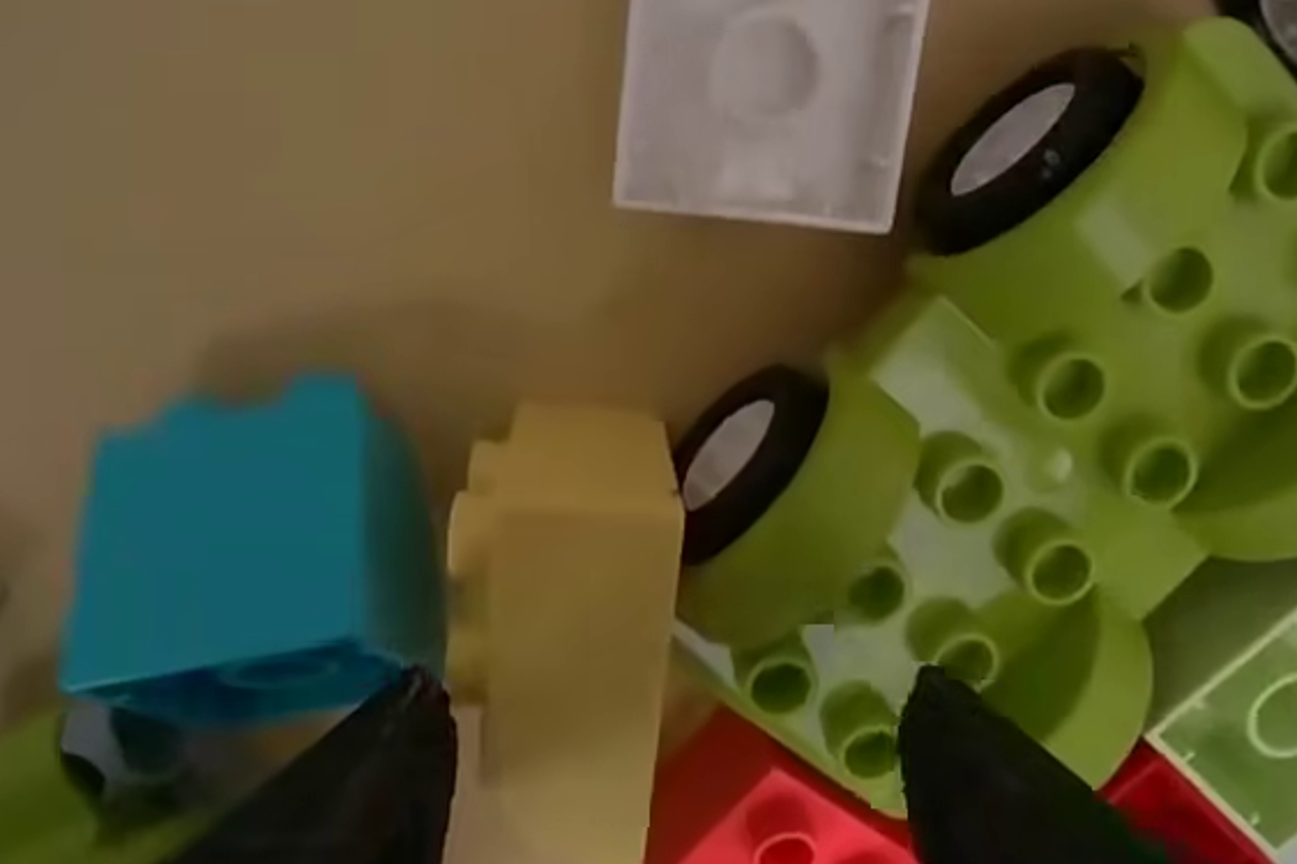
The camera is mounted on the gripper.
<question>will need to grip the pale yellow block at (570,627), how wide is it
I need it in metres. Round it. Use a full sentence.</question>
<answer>A grasp on the pale yellow block at (570,627) requires a jaw opening of about 0.02 m.</answer>
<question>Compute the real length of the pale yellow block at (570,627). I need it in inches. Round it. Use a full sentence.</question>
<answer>The estimate for the length of the pale yellow block at (570,627) is 2 in.</answer>
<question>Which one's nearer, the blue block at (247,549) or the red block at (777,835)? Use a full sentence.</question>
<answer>Of the two, the blue block at (247,549) and the red block at (777,835), the one nearest the camera is the blue block.</answer>
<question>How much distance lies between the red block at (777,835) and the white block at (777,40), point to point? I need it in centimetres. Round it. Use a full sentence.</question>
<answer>distance from the red block at (777,835) to the white block at (777,40) is roughly 10 cm</answer>
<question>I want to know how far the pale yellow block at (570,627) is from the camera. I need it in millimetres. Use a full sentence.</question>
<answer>The range from the camera to the pale yellow block at (570,627) is 94 mm.</answer>
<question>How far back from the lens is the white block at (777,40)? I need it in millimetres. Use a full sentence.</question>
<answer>The distance from the camera to the white block at (777,40) is 101 mm.</answer>
